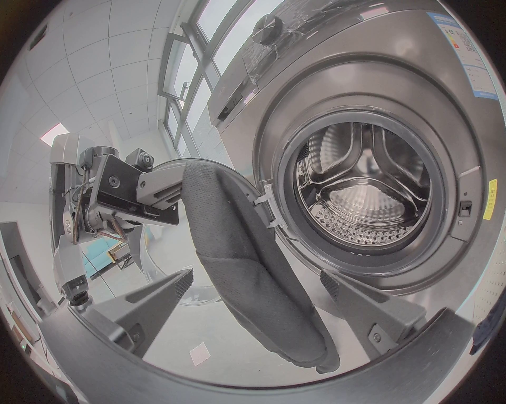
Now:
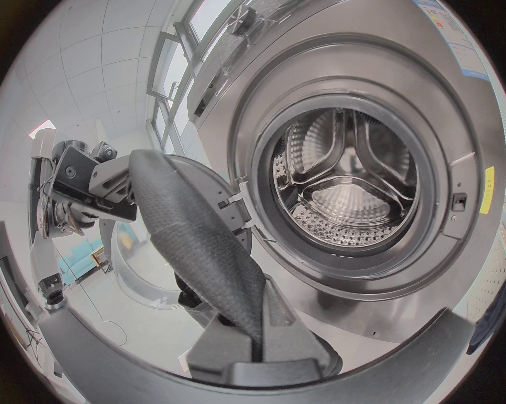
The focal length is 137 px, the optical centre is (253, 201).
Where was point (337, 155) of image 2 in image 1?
[355, 157]
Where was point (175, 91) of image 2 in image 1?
[187, 91]
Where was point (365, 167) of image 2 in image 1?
[381, 168]
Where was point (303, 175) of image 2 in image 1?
[321, 176]
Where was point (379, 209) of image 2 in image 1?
[394, 209]
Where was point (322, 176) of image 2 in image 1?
[340, 177]
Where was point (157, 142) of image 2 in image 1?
[170, 142]
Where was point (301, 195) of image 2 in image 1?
[319, 194]
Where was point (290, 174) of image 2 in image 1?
[308, 174]
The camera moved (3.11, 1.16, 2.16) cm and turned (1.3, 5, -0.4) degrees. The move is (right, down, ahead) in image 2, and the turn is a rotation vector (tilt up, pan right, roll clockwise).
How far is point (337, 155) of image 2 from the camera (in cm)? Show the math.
Match in image 1: (355, 157)
Lens distortion: too large to triangulate
Depth by eye ≈ 37.7 cm
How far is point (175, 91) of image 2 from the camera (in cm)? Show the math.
Match in image 1: (187, 91)
Lens distortion: too large to triangulate
Depth by eye ≈ 158.1 cm
